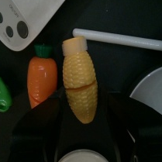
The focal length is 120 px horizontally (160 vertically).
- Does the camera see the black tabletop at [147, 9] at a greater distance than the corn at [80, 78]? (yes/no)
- Yes
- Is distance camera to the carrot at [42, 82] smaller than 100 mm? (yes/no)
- No
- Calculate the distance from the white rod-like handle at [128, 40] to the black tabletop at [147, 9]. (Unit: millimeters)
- 40 mm
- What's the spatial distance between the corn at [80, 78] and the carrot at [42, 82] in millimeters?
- 42 mm
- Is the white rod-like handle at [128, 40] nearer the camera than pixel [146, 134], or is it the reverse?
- Pixel [146, 134]
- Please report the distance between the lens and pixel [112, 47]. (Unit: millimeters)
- 159 mm
